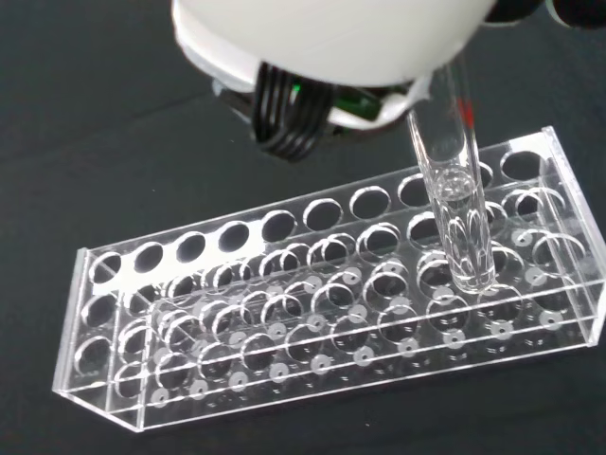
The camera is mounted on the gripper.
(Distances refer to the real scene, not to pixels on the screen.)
the spot at (199, 400) to the spot at (182, 430) dist - 1.8 cm
distance the spot at (23, 431) to the spot at (512, 166) - 33.3 cm
distance camera to the spot at (368, 397) - 30.1 cm
the spot at (62, 92) distance from viewpoint - 53.3 cm
the spot at (182, 430) depth value - 32.2 cm
the spot at (512, 166) depth from viewpoint - 34.1 cm
range to the spot at (199, 400) - 32.6 cm
sensor-to-spot at (416, 197) distance - 32.9 cm
